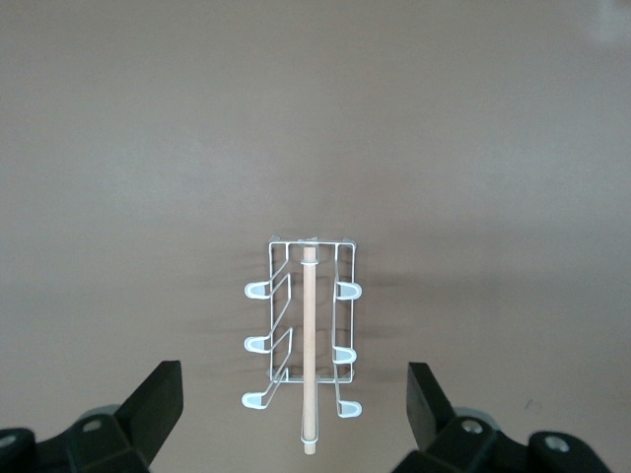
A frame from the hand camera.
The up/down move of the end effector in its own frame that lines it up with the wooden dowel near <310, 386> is 13.2 cm down.
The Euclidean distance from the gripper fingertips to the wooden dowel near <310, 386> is 29.9 cm.
